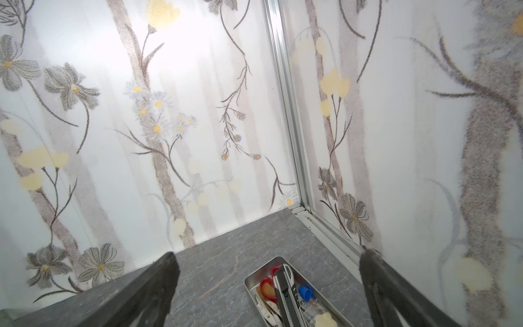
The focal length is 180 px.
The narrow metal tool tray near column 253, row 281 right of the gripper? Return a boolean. False
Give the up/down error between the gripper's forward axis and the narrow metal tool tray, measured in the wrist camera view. It's 0.262 m down.
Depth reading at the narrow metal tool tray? Somewhere near 0.345 m.
